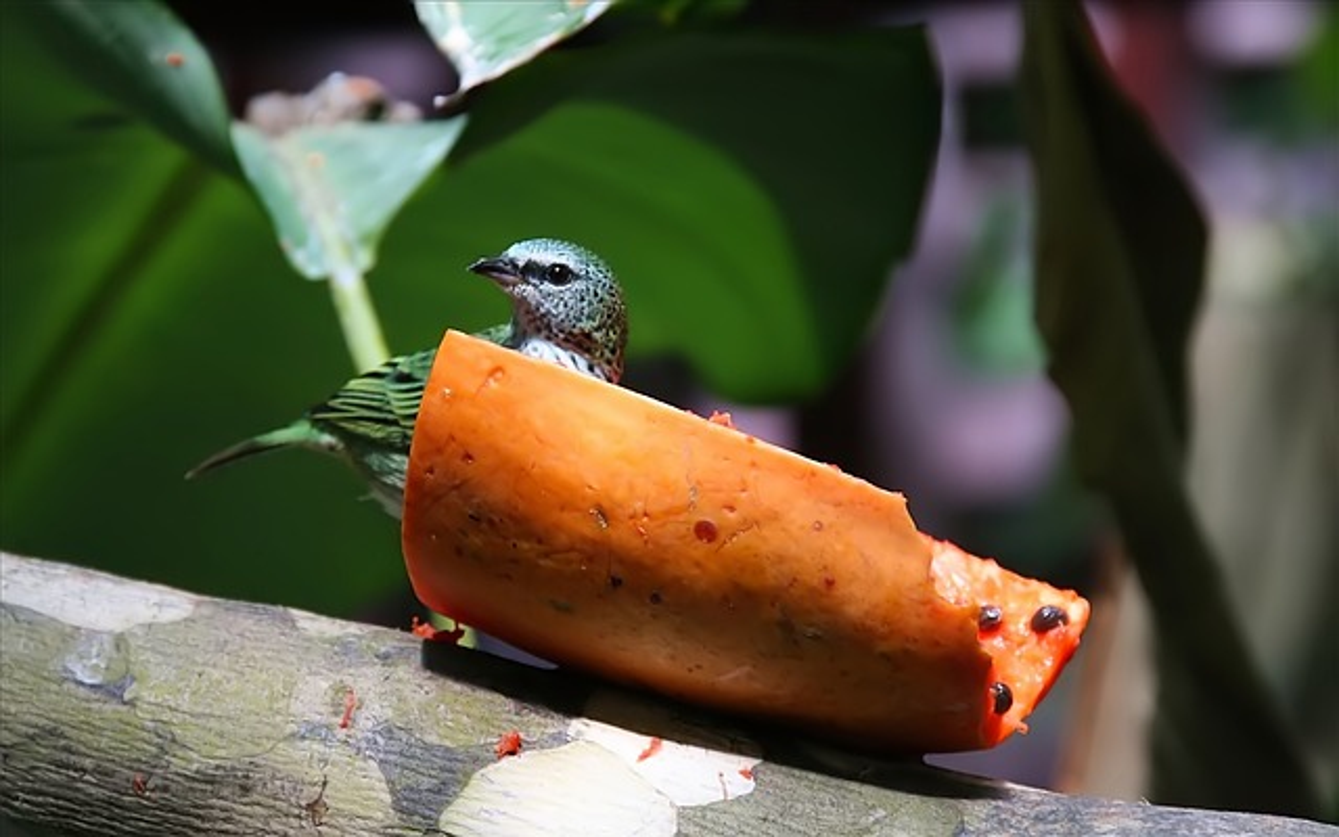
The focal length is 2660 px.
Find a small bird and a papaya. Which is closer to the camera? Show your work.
Small bird: at (392, 390), depth ≈ 68.7 cm
Papaya: at (710, 563), depth ≈ 59.5 cm
Depths: 59.5 < 68.7
Closer: papaya
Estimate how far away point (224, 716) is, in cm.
63.1
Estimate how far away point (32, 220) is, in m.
0.852
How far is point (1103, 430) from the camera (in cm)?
86.2
